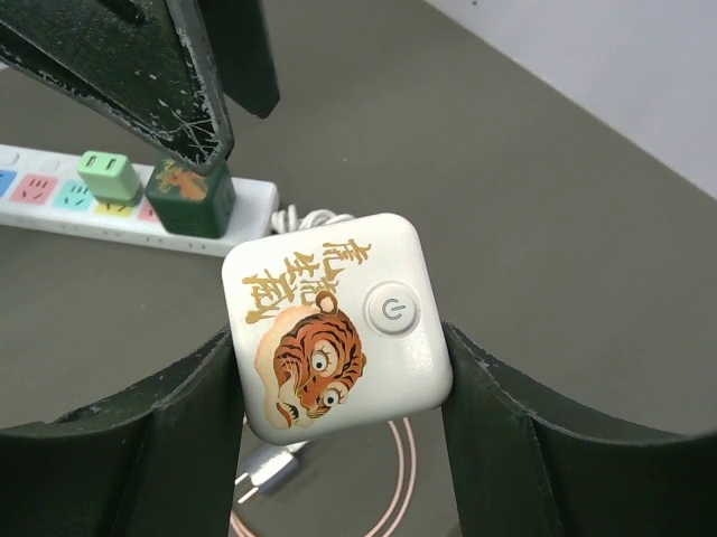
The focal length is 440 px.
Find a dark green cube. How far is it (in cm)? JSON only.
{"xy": [193, 204], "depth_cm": 35.4}
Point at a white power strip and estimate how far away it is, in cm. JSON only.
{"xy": [46, 196], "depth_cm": 41.6}
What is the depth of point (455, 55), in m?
0.598
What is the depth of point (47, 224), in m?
0.417
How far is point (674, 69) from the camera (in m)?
0.463
